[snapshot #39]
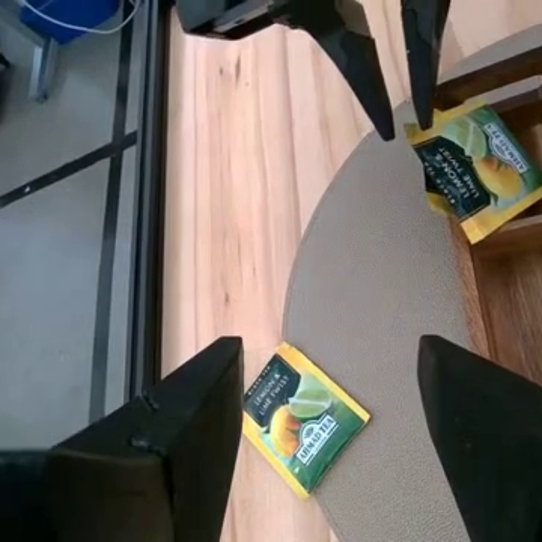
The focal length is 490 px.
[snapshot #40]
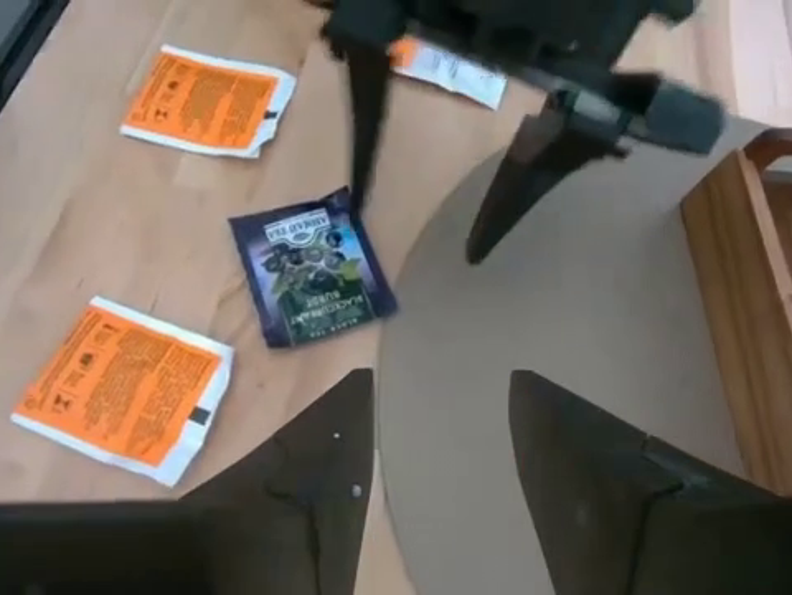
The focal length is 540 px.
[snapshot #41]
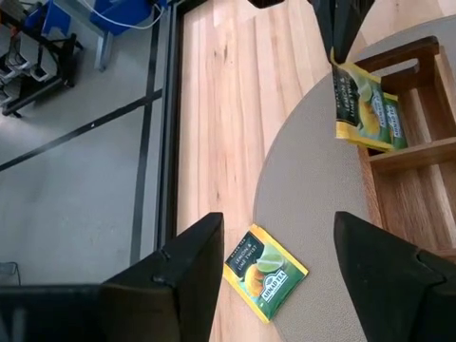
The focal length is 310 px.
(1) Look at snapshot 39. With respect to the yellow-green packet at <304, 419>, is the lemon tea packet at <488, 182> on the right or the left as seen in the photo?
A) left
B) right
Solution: B) right
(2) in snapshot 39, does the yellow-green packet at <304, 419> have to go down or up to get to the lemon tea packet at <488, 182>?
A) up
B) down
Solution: A) up
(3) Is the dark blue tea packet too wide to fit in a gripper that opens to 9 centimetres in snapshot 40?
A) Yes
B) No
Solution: B) No
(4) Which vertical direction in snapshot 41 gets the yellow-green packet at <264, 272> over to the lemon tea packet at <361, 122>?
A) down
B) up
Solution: B) up
